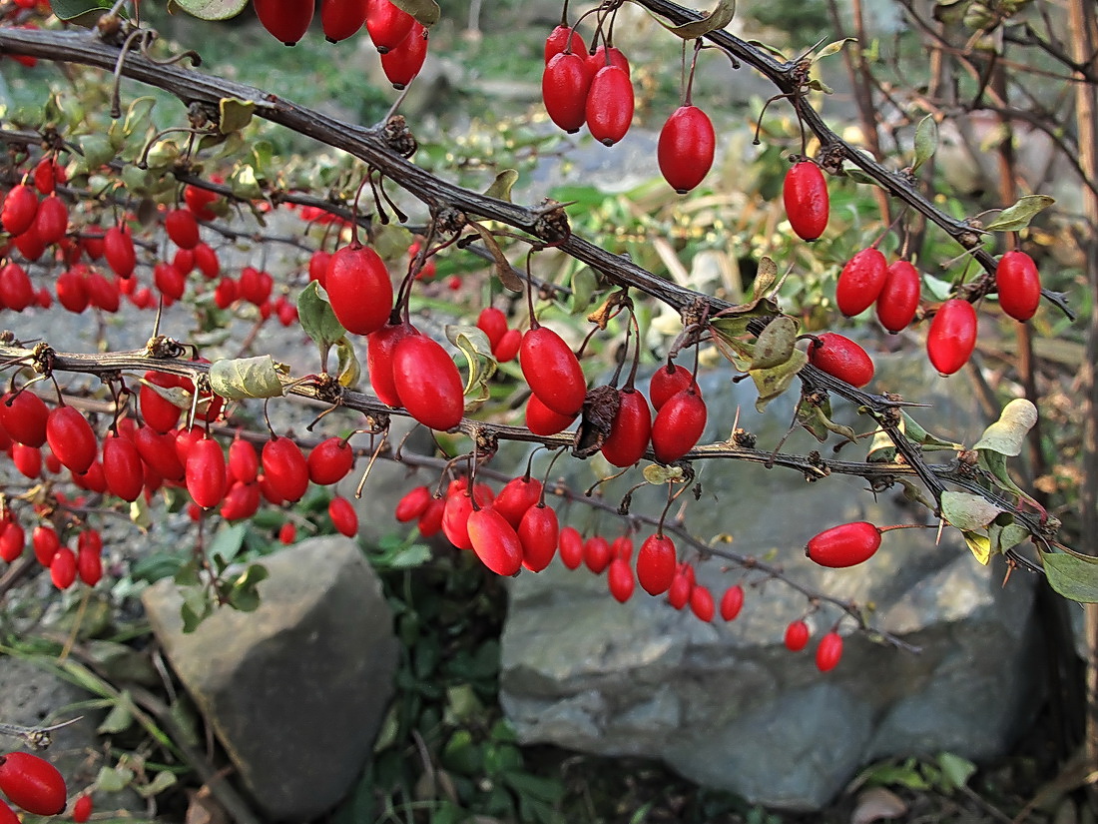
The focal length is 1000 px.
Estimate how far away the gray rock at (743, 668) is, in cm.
26.3
